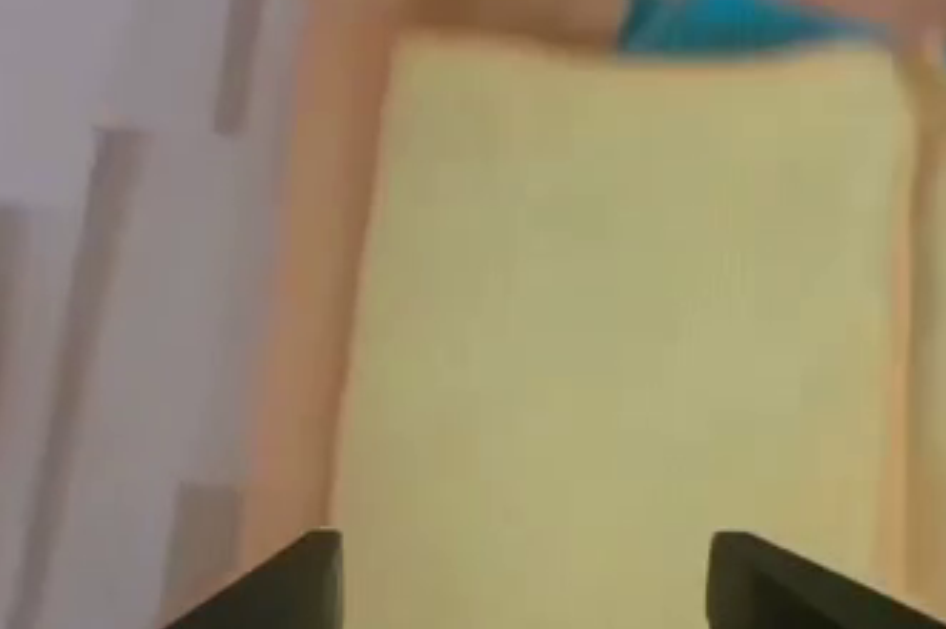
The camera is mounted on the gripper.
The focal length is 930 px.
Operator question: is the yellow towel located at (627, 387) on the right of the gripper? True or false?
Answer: true
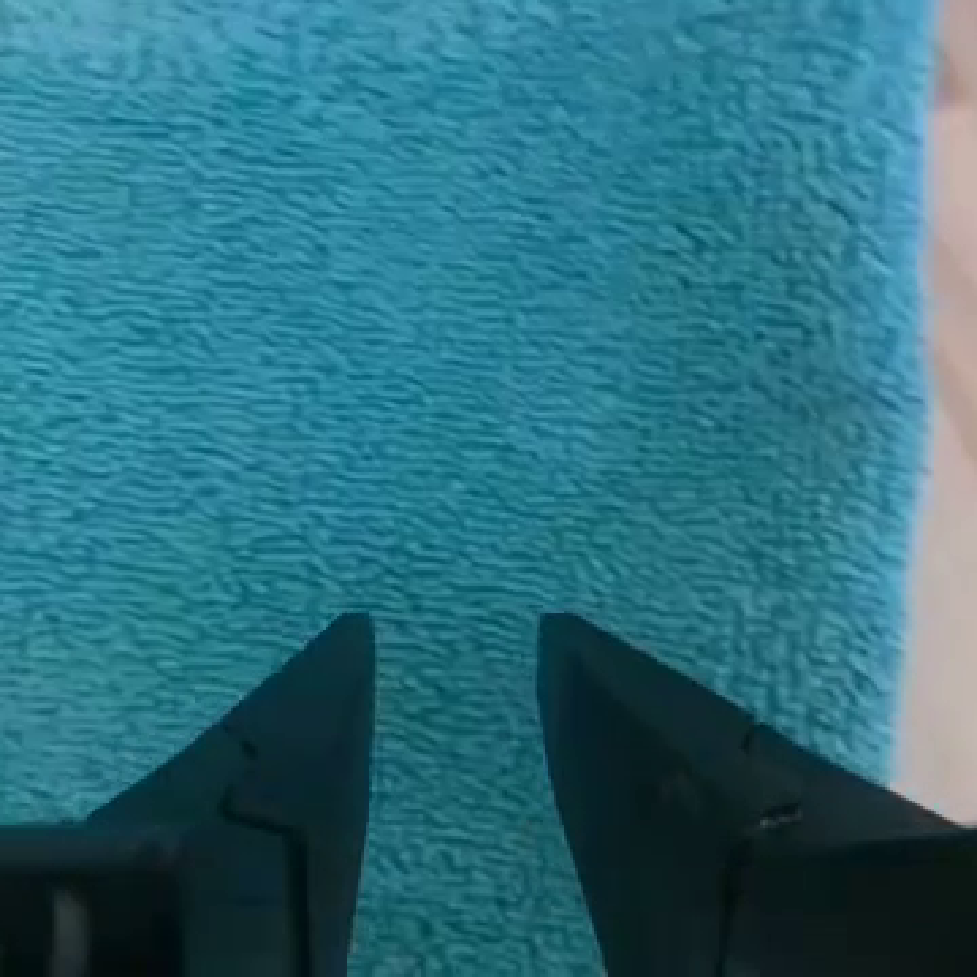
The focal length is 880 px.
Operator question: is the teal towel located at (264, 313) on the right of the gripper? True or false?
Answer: false
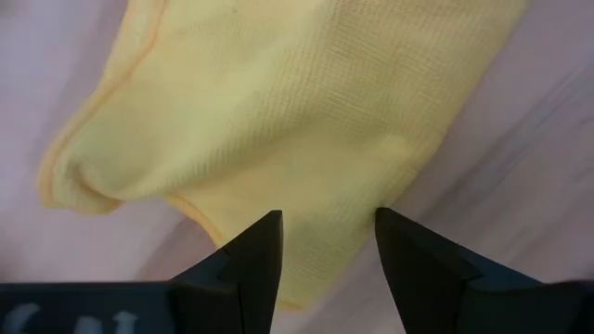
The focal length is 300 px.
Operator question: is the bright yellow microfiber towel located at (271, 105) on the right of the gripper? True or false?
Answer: false
